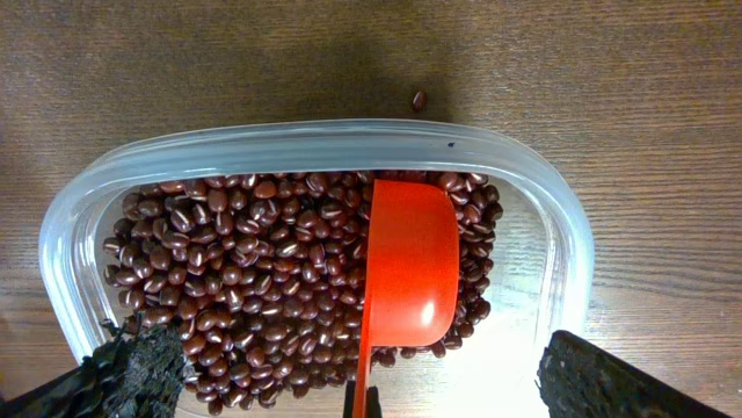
> Please check if the fingers are aligned to the bright orange-red plastic scoop at (413, 228) within 39 mm.
Yes
> Along the approach vector, what's the offset from the TCP to the bright orange-red plastic scoop at (413, 228)?
30 mm
